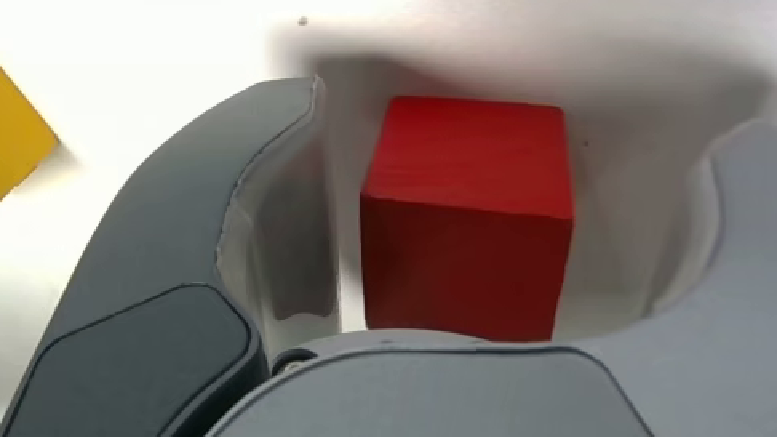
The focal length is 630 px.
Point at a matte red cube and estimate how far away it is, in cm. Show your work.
Position in the image: (467, 189)
Opposite edges: (361, 211), (571, 226)
Size in the image = sqrt((571 - 361)^2 + (226 - 211)^2) = 211 px
Actual size: about 3.9 cm
Depth = focal length * actual size / size in the image = 630 * 3.9 / 211 = 11.6 cm
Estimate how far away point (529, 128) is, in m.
0.14
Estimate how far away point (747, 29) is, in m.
0.12
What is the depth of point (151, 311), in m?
0.07
